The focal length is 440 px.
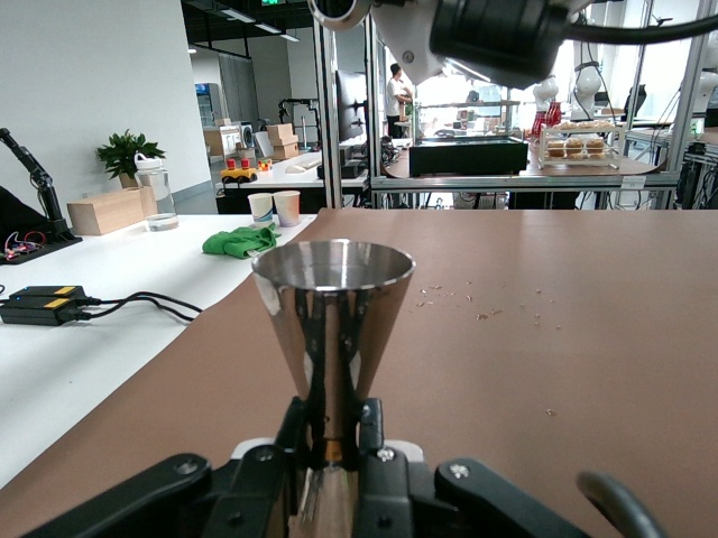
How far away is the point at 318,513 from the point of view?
0.133 metres

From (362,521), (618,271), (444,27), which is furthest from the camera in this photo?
(618,271)

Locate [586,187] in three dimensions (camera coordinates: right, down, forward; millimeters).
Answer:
(886, -341, 1712)

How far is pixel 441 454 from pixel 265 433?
0.168 m

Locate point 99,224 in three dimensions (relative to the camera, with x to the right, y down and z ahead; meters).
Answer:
(-0.723, -0.135, 1.185)

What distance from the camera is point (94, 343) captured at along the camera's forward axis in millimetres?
618

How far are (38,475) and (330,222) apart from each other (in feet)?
2.891

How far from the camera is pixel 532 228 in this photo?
3.419 feet

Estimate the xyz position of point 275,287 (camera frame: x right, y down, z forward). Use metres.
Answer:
(-0.022, 0.004, 0.112)

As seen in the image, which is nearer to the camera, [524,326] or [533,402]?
[533,402]

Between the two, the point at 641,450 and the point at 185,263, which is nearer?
the point at 641,450

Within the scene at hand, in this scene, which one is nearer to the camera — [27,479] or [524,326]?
[27,479]

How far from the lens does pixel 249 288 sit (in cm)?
76.0

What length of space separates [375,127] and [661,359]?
169.8 centimetres

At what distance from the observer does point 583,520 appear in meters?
0.315

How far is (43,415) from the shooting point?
0.469 meters

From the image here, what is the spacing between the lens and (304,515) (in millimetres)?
133

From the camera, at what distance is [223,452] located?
0.396m

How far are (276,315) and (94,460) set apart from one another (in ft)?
1.266

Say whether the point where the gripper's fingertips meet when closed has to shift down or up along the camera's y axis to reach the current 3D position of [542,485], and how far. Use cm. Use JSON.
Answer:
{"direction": "down", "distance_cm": 10.8}

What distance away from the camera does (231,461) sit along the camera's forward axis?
0.384 ft

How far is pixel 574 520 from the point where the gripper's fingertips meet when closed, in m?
0.254

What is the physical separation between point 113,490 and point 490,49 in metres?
0.224

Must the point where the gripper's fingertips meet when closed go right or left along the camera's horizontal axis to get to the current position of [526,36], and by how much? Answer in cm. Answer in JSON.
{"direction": "right", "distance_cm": 8.6}

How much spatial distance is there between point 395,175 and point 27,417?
1.625m

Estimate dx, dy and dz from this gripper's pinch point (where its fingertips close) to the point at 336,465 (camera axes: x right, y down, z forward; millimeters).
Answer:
(2, -2, -28)

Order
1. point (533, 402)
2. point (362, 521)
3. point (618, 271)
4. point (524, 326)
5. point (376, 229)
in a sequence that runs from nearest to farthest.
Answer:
point (362, 521) < point (533, 402) < point (524, 326) < point (618, 271) < point (376, 229)
